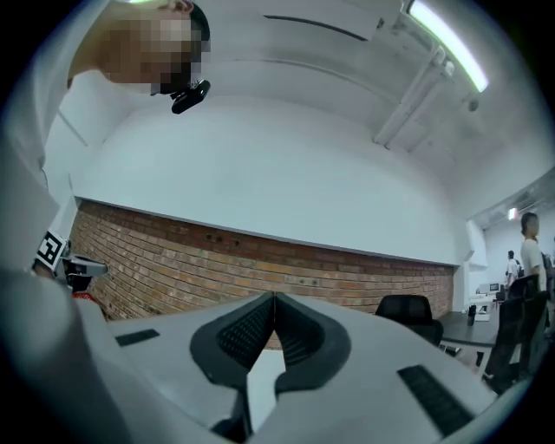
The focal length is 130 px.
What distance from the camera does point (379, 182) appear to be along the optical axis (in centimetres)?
96.8

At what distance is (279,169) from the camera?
864 millimetres

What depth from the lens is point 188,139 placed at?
0.876m

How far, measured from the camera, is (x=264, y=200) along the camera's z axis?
0.774m

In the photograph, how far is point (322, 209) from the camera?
801 millimetres

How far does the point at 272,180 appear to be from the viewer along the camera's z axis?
0.826 m

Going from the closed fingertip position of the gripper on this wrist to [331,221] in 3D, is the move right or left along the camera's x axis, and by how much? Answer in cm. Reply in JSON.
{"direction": "right", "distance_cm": 34.2}

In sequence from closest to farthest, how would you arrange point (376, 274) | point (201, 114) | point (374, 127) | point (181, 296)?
point (181, 296), point (376, 274), point (201, 114), point (374, 127)

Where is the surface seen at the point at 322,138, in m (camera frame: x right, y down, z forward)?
(0.409, -0.795, 1.049)

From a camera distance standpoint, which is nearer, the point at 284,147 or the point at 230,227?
the point at 230,227

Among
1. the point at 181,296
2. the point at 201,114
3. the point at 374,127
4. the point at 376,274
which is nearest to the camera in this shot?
the point at 181,296

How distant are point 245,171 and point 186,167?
0.450 meters

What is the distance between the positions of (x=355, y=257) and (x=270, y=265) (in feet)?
2.004

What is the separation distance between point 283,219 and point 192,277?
67.1 cm

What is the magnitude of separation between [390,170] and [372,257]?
0.951 m

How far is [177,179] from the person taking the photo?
752 millimetres

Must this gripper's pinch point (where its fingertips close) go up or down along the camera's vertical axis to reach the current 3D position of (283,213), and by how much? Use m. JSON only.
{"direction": "up", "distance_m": 0.115}

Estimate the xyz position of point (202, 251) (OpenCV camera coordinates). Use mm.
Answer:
(-478, 175, 760)

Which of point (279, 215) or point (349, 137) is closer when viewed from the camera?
point (279, 215)

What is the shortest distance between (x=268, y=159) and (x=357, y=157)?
841 millimetres

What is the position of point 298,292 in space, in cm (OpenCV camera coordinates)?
(12.9, 42.0, 74.9)

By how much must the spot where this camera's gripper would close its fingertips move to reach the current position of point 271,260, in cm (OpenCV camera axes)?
(-3.0, 17.1, 68.9)

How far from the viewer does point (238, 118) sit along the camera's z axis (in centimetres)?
101.6

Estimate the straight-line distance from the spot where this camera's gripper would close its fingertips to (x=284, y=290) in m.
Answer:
0.728

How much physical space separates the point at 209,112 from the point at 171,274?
1.518m

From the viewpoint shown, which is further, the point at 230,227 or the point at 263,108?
the point at 263,108

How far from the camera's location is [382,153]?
114.0 cm
